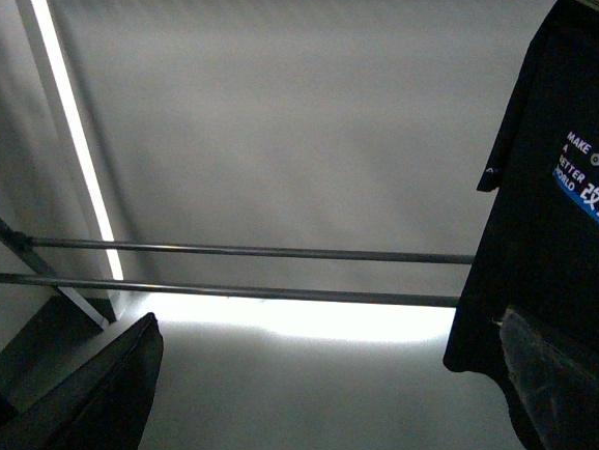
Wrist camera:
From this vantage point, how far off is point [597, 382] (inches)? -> Looks like 2.9 inches.
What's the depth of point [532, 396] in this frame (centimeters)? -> Somewhere near 9.1 centimeters.
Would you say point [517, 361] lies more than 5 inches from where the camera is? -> no
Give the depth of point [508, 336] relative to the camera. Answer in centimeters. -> That's 10.0 centimeters.
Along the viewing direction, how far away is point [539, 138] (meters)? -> Close to 0.623 meters.
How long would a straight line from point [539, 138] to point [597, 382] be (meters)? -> It comes to 0.648 meters.
